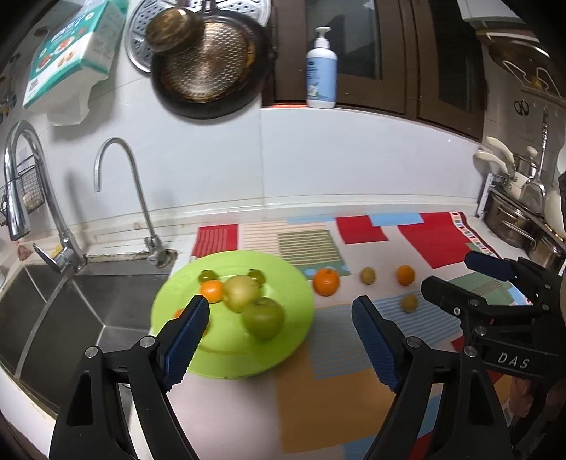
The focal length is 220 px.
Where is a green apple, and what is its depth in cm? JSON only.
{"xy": [263, 316], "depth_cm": 22.1}
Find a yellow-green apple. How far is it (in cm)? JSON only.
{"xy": [240, 291], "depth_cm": 25.5}
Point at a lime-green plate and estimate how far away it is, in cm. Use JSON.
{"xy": [283, 339], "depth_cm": 23.0}
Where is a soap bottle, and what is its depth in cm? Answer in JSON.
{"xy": [321, 71], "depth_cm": 32.0}
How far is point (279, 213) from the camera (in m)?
0.46
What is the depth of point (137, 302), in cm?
31.9
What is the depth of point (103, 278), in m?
0.36
